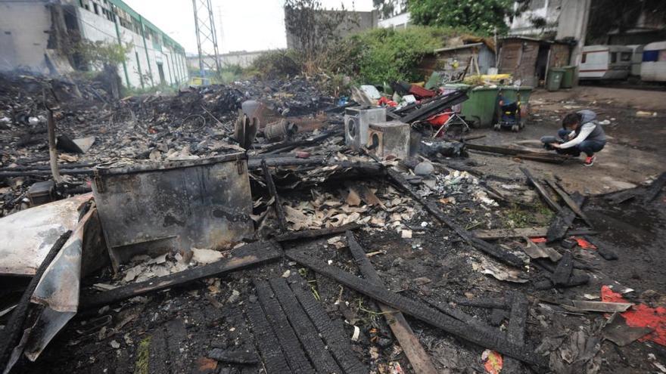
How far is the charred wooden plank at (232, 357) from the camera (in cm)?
223.6
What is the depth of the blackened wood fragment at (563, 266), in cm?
311.3
